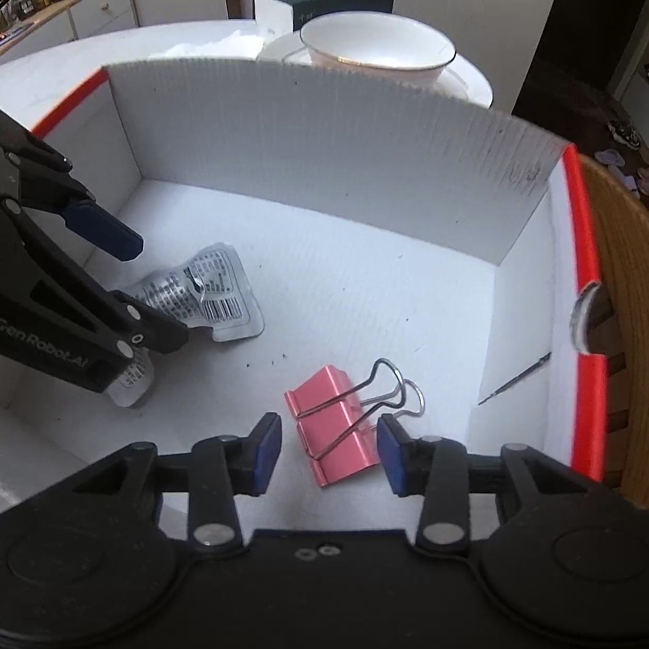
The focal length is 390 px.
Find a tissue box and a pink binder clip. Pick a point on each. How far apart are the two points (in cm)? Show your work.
Tissue box: at (282, 15), depth ≈ 31.3 cm
Pink binder clip: at (337, 435), depth ≈ 17.5 cm
Offset across the image ≈ 39.0 cm
Depth offset = 31.3 − 17.5 = 13.8 cm
Straight-line distance = √(offset across the image² + depth offset²) = √(39.0² + 13.8²) = 41.4 cm
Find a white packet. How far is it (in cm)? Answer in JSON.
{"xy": [207, 292], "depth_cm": 21.0}
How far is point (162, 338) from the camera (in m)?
0.16
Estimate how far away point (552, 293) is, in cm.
14.4
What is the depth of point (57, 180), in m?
0.14
